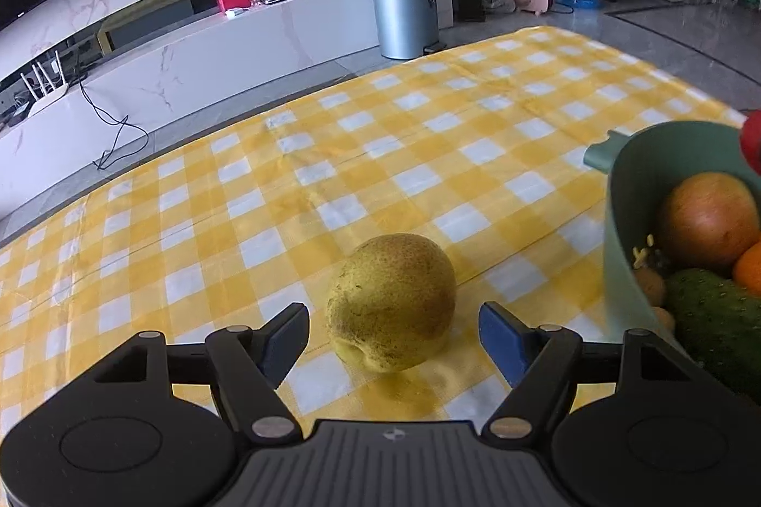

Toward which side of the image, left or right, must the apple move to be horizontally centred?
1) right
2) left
2) left
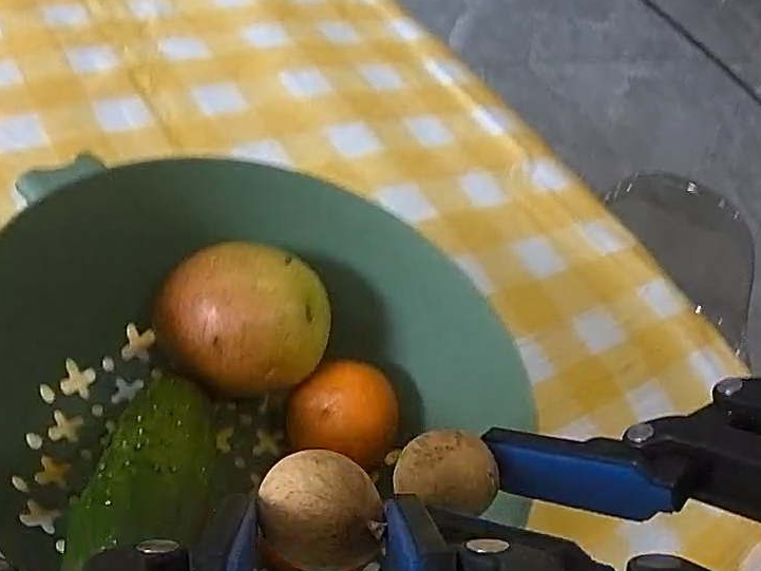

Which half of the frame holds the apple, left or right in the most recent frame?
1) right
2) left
2) left
